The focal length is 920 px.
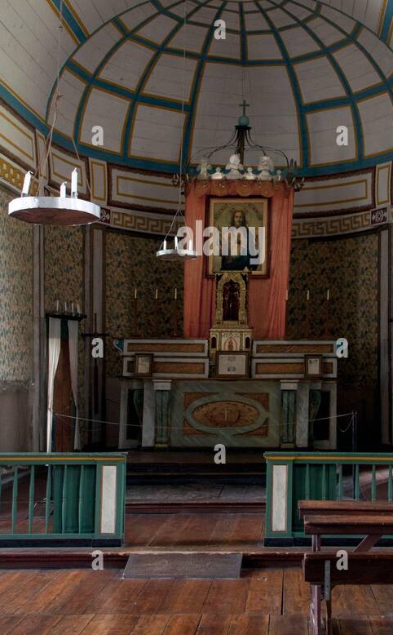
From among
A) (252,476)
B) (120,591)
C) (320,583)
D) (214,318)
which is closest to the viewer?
(320,583)

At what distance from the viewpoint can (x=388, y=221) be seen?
1318 centimetres

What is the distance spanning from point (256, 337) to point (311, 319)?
1.51m

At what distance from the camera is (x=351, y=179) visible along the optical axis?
1399 centimetres

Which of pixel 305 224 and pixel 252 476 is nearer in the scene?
pixel 252 476

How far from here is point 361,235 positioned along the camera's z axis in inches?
546

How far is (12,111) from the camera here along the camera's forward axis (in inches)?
393

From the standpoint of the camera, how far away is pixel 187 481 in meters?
10.2

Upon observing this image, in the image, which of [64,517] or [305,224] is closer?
[64,517]

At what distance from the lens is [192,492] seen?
9489 mm

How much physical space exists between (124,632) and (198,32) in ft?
34.3

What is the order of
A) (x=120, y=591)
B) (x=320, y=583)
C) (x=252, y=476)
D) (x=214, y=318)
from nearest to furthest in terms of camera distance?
(x=320, y=583)
(x=120, y=591)
(x=252, y=476)
(x=214, y=318)

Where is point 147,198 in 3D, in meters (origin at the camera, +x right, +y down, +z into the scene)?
(-0.74, -1.83, 14.18)

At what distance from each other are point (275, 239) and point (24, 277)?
4.27 meters

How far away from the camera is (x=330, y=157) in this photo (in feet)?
46.8

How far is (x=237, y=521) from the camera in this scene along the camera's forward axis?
8066 mm

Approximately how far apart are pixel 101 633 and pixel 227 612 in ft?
2.76

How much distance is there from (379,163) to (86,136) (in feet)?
14.1

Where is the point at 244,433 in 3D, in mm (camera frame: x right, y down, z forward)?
(608, 1472, 11806)

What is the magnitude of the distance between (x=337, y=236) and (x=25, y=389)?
5829 millimetres

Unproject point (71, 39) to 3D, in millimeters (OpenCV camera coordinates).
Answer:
(-1486, -3298, 10906)

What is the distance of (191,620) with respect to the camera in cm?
546
